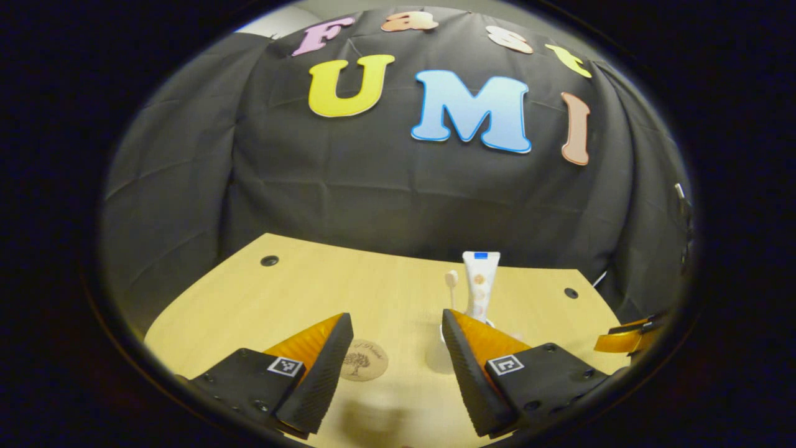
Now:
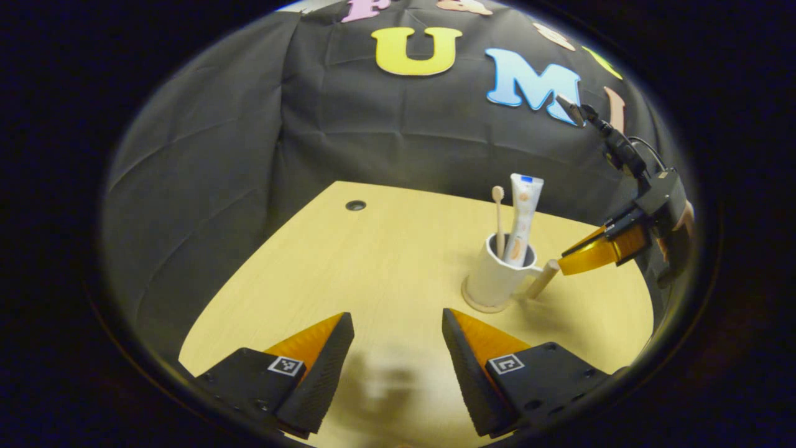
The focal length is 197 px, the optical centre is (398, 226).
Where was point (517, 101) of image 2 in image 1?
[445, 133]
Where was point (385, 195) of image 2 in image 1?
[301, 250]
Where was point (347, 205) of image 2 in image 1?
[262, 260]
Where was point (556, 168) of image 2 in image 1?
[494, 211]
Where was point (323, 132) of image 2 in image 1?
[261, 181]
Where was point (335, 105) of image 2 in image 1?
[271, 153]
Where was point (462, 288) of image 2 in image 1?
hidden
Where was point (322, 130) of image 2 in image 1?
[261, 178]
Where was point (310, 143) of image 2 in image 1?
[252, 190]
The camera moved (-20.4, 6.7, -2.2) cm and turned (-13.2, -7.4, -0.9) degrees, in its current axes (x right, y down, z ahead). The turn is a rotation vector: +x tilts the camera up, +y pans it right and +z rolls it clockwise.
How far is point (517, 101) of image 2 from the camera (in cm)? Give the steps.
In image 1: (445, 133)
Lens distortion: too large to triangulate
Depth by eye ≈ 49.4 cm
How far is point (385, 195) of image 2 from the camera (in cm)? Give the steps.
In image 1: (301, 250)
Lens distortion: too large to triangulate
Depth by eye ≈ 66.1 cm
